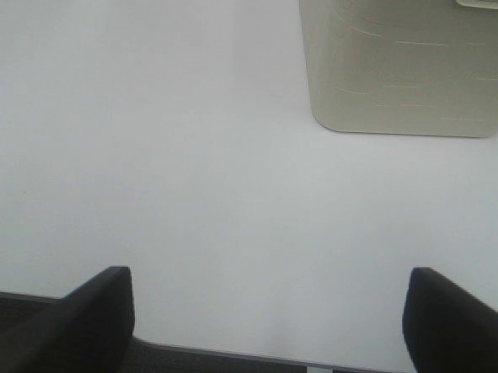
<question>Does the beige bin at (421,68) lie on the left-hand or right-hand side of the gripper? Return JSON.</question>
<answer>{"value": "right"}</answer>
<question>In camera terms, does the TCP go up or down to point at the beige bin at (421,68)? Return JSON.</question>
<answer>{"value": "up"}</answer>
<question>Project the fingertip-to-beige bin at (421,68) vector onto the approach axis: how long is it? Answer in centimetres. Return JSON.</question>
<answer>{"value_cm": 27.4}</answer>
